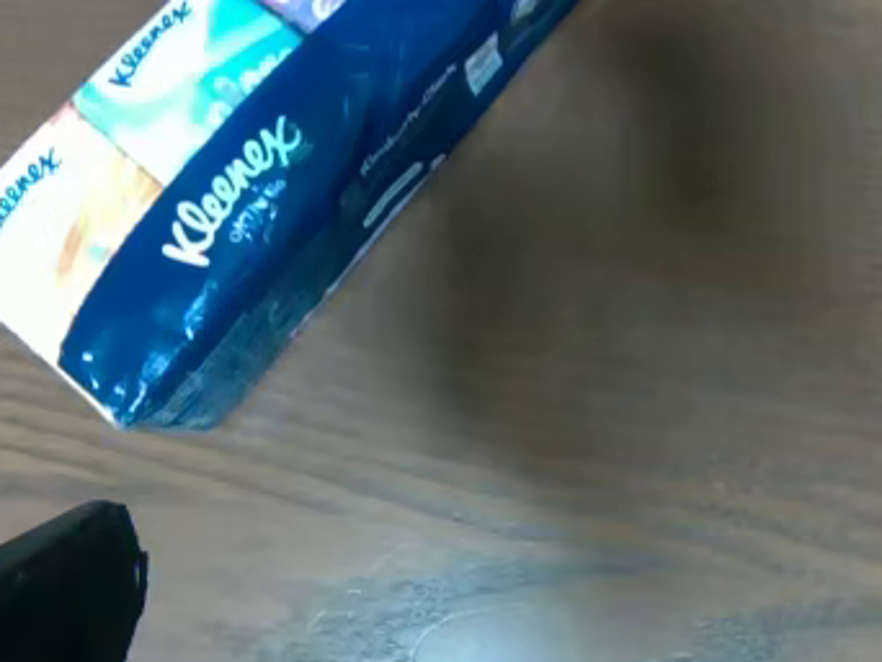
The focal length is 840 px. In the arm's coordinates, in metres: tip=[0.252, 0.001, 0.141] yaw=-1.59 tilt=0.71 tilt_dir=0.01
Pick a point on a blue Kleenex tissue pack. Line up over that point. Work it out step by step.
Blue Kleenex tissue pack: pixel (305, 132)
Where the gripper would land: (546, 509)
Error right in the image ≈ -0.062 m
Error up in the image ≈ 0.095 m
Image right, in the arm's axes = (cos(yaw), sin(yaw)) = (cos(-1.59), sin(-1.59)) = (-0.019, -1.000)
Image up, in the arm's axes = (-sin(yaw), cos(yaw)) = (1.000, -0.019)
Move = error right × image right + error up × image up = -0.062 × (-0.019, -1.000) + 0.095 × (1.000, -0.019) = (0.096, 0.060) m
New position = tip + move = (0.252, 0.001) + (0.096, 0.060) = (0.348, 0.061) m
Distance to move = √(0.096² + 0.060²) = 0.113 m
Lined up before moving (within 0.02 m)? 0.113 ≥ 0.02, so no
